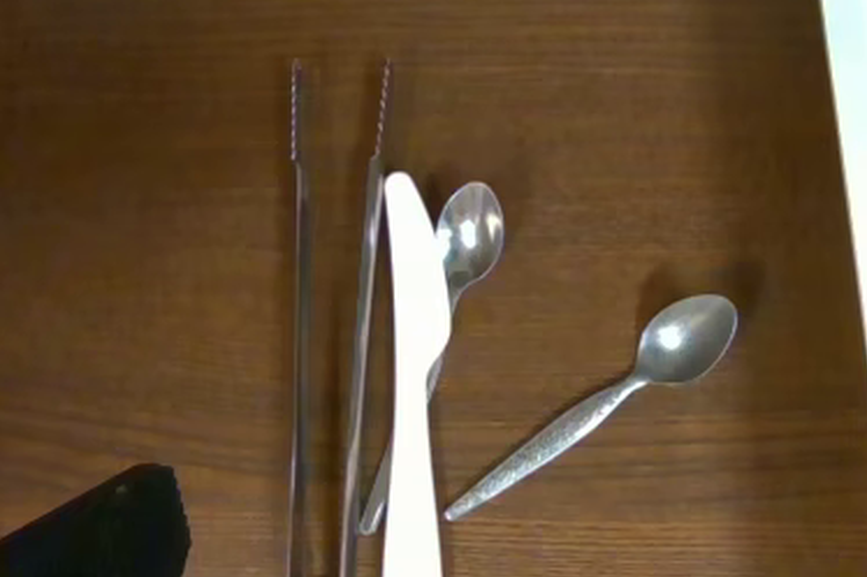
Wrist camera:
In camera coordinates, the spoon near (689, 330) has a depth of eleven inches.
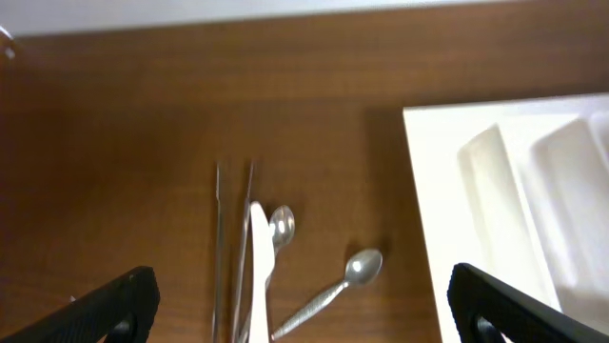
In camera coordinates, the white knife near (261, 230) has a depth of thirteen inches.
